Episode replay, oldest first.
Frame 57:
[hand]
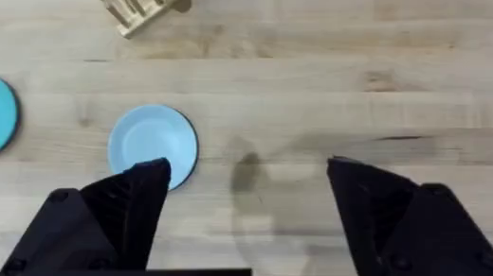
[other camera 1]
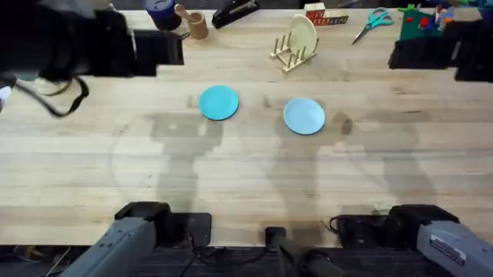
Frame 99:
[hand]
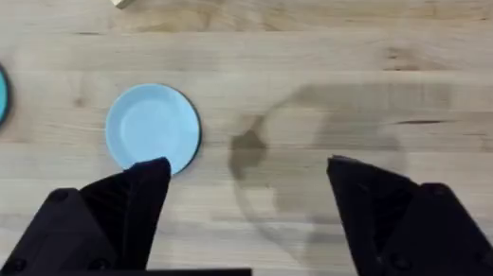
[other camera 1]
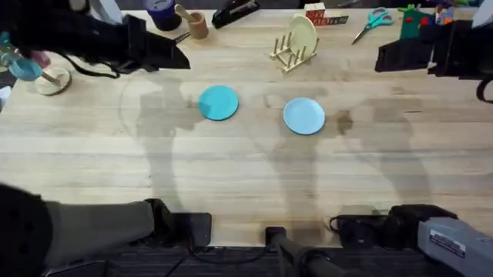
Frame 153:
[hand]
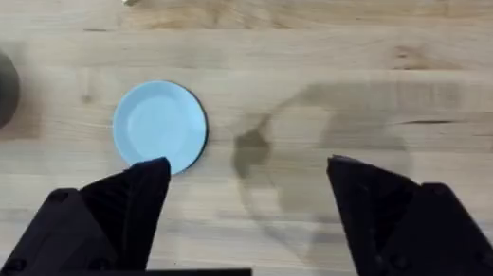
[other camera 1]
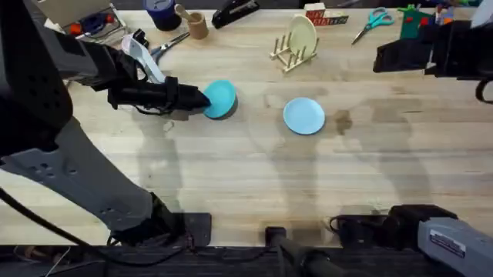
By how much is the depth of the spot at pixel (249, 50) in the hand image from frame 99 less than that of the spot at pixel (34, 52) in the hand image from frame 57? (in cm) 6.4 centimetres
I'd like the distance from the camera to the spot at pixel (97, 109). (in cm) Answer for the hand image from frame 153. 42.9 centimetres
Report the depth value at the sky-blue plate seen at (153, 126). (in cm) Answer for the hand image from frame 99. 41.6 centimetres
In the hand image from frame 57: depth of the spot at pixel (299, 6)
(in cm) 45.1 centimetres
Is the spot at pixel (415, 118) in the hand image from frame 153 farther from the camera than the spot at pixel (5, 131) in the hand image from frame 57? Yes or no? no
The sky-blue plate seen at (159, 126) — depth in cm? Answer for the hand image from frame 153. 41.7 centimetres
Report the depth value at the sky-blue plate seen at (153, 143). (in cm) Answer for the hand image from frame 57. 44.3 centimetres
